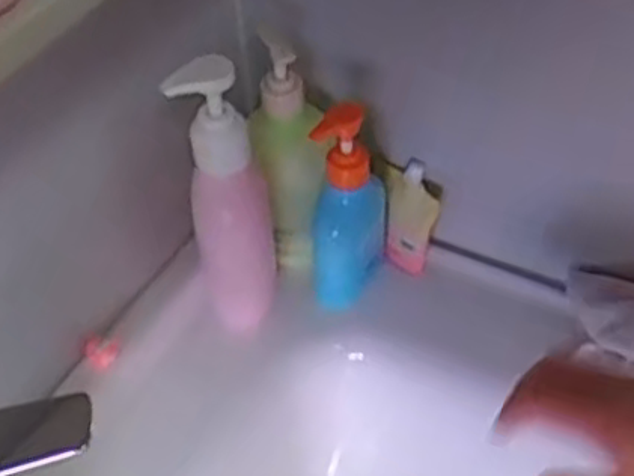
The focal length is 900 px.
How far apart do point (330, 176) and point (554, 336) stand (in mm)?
211

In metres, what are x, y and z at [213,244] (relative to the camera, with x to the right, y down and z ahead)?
(-0.075, 0.005, 0.649)

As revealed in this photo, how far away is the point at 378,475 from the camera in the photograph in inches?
27.68

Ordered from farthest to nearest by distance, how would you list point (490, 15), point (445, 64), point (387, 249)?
point (387, 249)
point (445, 64)
point (490, 15)

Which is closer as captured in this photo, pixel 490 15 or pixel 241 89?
pixel 490 15

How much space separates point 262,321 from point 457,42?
249mm

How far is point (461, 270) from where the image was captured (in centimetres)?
72.8

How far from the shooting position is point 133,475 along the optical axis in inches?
25.43

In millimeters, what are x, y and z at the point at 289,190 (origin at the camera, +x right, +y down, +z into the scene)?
(-21, -36, 684)

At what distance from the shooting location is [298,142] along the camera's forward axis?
66.4cm

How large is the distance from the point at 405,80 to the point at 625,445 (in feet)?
1.055

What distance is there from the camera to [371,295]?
69.5cm

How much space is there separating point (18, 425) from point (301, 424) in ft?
1.014

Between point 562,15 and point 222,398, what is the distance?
0.361m

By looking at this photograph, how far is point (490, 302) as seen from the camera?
706 millimetres

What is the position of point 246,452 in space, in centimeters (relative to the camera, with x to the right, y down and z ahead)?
(-5.4, 16.3, 68.4)

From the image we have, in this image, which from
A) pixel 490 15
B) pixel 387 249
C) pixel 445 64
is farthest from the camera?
pixel 387 249

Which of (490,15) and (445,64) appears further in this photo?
(445,64)

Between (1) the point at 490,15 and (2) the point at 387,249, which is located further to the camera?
(2) the point at 387,249

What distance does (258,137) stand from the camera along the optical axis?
2.172 feet

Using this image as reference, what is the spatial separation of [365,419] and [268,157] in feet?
0.712

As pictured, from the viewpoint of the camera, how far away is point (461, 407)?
70.5 centimetres

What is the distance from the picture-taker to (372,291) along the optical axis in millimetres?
695
